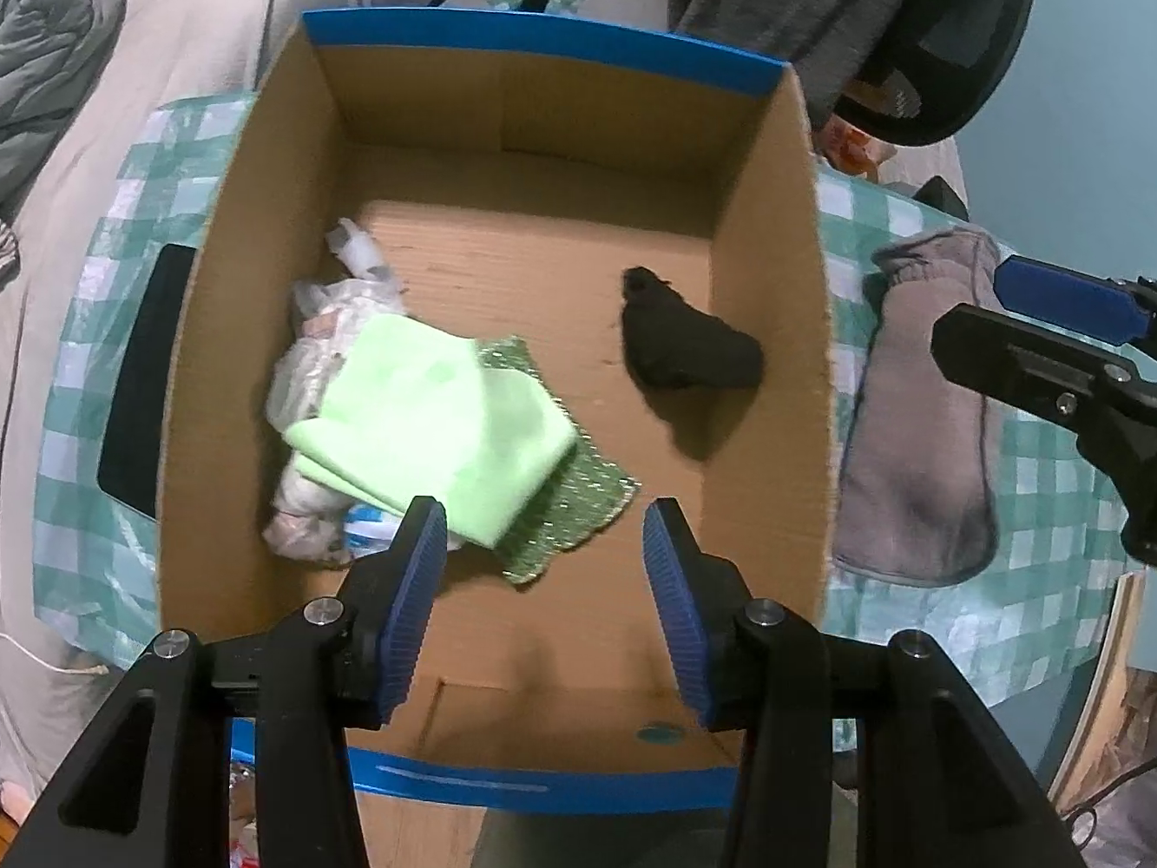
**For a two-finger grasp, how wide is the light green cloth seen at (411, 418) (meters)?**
Best guess: 0.100 meters.

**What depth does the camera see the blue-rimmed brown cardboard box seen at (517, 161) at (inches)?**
Looks like 11.4 inches.

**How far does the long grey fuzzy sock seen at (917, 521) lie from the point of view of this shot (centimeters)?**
The camera is 23.0 centimeters from the long grey fuzzy sock seen at (917, 521).

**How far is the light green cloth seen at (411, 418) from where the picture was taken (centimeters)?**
Maybe 21.2 centimeters.

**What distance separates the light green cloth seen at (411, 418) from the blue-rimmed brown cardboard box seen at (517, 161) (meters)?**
Estimated: 0.165 meters.

